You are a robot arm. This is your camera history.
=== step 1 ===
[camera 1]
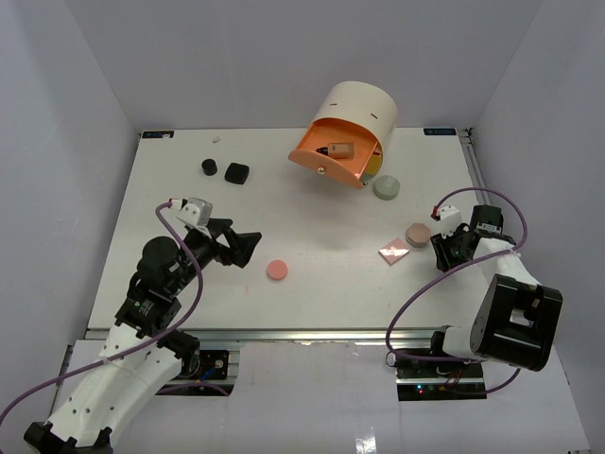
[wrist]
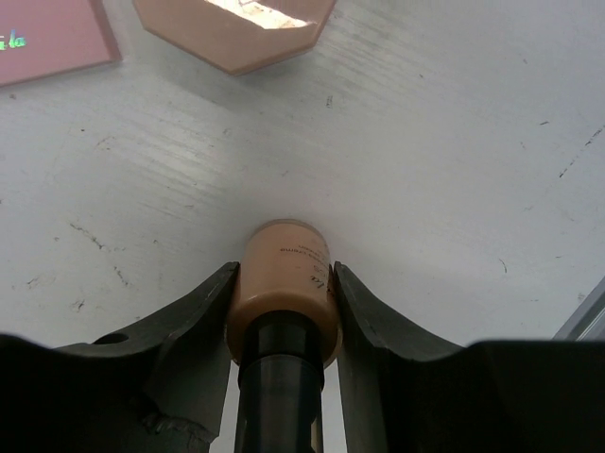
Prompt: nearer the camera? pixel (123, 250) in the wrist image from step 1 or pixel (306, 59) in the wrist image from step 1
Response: Pixel (306, 59) in the wrist image from step 1 is closer.

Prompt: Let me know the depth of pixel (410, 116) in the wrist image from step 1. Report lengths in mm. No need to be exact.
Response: Roughly 144 mm.

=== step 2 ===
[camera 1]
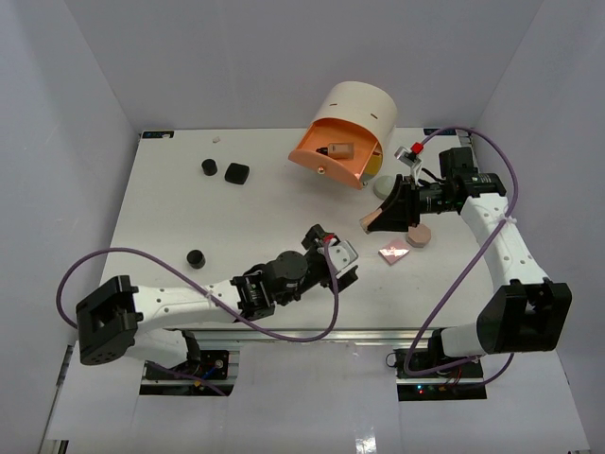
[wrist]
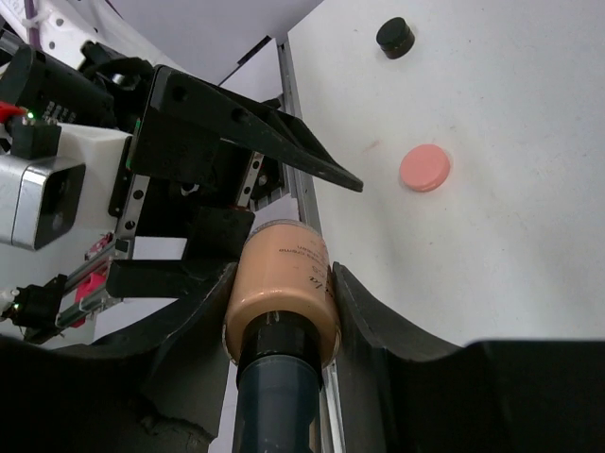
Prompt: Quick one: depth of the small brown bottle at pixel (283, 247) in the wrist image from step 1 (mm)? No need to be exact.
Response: That's 133 mm.

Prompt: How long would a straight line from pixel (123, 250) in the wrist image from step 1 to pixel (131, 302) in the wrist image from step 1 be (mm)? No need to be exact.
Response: About 27 mm.

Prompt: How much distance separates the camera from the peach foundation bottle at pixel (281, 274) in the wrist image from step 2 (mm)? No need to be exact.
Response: Close to 111 mm.

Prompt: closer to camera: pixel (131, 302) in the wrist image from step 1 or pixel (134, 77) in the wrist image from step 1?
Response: Pixel (134, 77) in the wrist image from step 1 is nearer.

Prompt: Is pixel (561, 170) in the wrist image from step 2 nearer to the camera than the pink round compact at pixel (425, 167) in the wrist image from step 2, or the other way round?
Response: Pixel (561, 170) in the wrist image from step 2, it seems.

